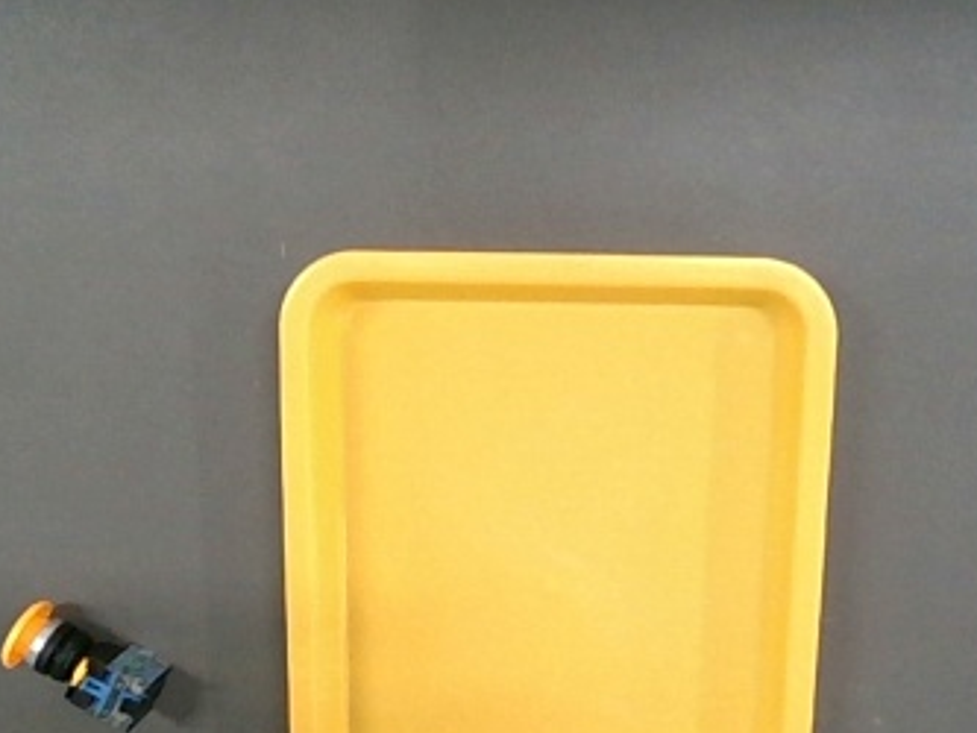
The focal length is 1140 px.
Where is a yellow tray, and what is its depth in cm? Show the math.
Location: (558, 458)
Opposite edges: (289, 570), (820, 586)
Span in pixels = sqrt((820 - 289)^2 + (586 - 570)^2) = 531 px
Actual span ≈ 26.4 cm
Depth = focal length * actual span / span in pixels = 1140 * 26.4 / 531 = 56.7 cm
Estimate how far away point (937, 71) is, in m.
0.539
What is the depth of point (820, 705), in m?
0.599
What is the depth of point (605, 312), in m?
0.567
